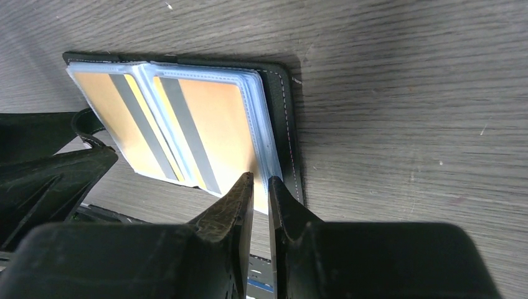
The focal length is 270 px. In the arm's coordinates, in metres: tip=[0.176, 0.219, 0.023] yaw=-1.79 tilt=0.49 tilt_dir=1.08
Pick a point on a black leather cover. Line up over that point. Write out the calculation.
Black leather cover: at (276, 76)
Where the gripper would land: (261, 179)
Offset right in the image ≈ 0.004 m
Offset up in the image ≈ 0.061 m
Image right, in the arm's axes = (cos(yaw), sin(yaw)) = (cos(-1.79), sin(-1.79)) = (-0.217, -0.976)
Image up, in the arm's axes = (-sin(yaw), cos(yaw)) = (0.976, -0.217)
Move = offset right * image right + offset up * image up = 0.004 * (-0.217, -0.976) + 0.061 * (0.976, -0.217) = (0.059, -0.017) m
Goal = tip + move = (0.176, 0.219) + (0.059, -0.017) = (0.235, 0.202) m
Length of the move = sqrt(0.059^2 + (-0.017)^2) = 0.061 m
Lined up to begin with (within 0.02 m)? 0.061 >= 0.02, so no
